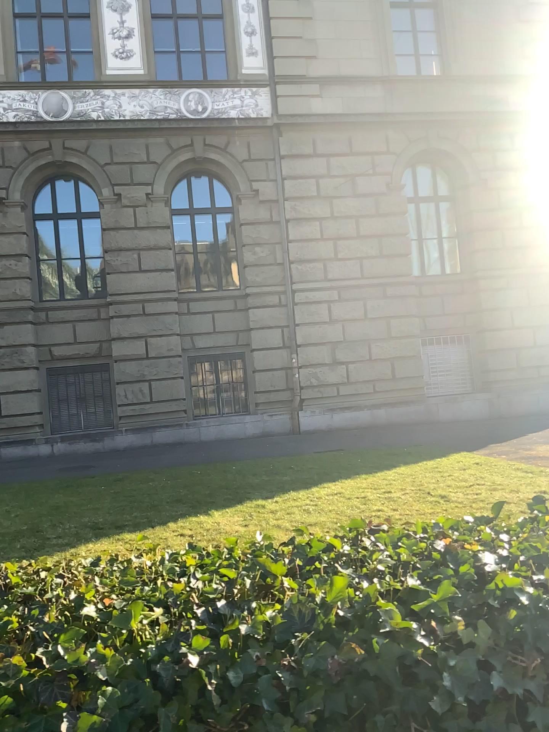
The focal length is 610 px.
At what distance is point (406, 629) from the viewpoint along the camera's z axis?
1.33 meters

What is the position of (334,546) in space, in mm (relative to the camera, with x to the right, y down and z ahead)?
(180, 554, 1789)

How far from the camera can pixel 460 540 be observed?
65.1 inches

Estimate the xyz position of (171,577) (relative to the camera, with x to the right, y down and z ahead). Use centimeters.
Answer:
(-26, 57, 158)

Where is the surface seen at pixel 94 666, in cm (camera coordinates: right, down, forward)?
(-37, 63, 125)

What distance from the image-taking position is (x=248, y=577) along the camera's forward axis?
1.57 meters

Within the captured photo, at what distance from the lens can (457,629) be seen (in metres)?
1.32

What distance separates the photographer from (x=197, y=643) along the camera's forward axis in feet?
4.15

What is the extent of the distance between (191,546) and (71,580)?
0.36 m

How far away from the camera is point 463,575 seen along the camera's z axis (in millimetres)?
1539

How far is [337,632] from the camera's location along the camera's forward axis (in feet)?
4.28

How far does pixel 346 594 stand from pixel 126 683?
1.73ft

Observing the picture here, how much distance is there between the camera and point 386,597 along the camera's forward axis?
1438mm

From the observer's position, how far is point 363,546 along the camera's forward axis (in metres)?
1.77
